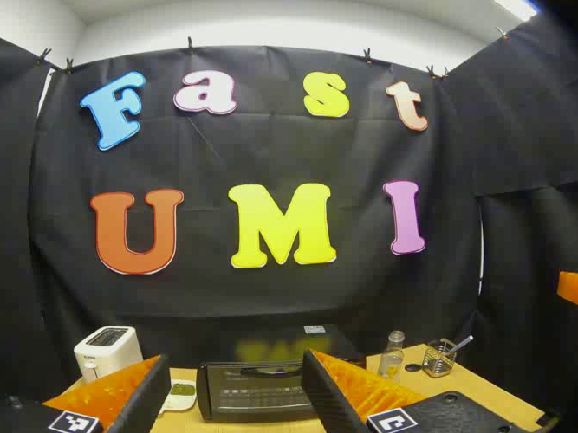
Could you estimate how far pixel 107,321 is from the camera? Round it.
About 27 inches
The white toaster seen at 107,351 is how far from the camera? Round it.
About 19 inches
I want to know how far the black electric oven seen at 255,390 is from the camera. Round it.
About 18 inches
At what distance from the camera does pixel 396,283 appear? Round it.
About 37 inches
Let me know the depth of pixel 212,431. Round it.
About 16 inches
Is pixel 119,429 more remote from the camera than pixel 272,357? Answer yes or no.
No
Work out whether pixel 71,166 or pixel 296,62 is the more distant one.
Pixel 296,62
Distance of the black electric oven seen at 255,390 relative to the white toaster seen at 107,351? Round it.
About 14 inches
